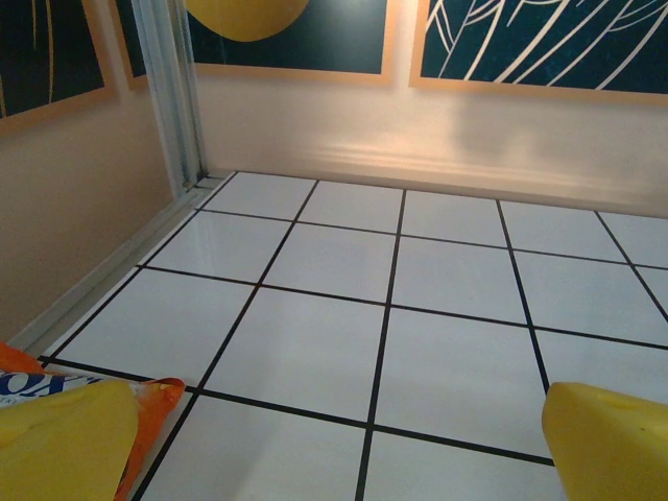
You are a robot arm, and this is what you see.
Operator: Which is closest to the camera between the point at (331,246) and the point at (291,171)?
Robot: The point at (331,246).
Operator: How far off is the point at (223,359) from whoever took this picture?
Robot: Approximately 0.254 metres.
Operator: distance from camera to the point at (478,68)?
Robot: Approximately 0.416 metres.
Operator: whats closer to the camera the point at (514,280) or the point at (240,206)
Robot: The point at (514,280).
